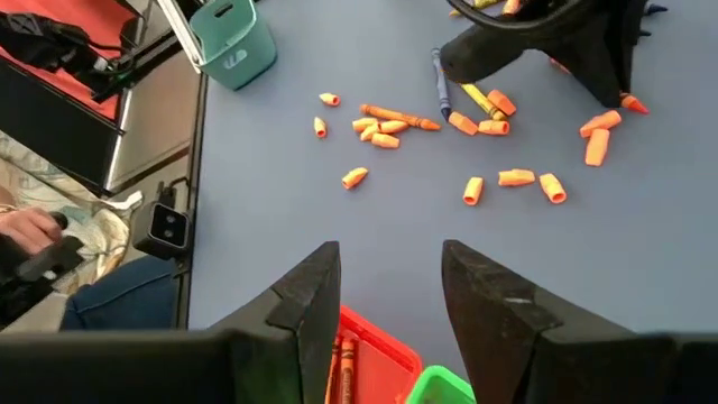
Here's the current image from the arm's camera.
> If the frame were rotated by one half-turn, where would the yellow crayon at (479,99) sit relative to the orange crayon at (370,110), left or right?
Left.
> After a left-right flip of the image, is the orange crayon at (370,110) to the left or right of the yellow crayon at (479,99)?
Right.
